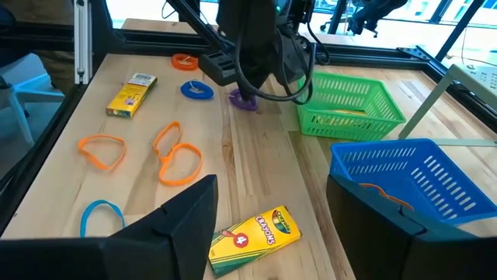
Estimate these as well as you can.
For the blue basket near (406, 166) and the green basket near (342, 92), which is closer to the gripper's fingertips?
The blue basket.

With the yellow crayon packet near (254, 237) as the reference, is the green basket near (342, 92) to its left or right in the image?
Right.

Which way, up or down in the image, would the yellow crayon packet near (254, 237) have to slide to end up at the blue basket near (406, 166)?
Up.

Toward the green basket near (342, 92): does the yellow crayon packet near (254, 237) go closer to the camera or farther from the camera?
Farther.

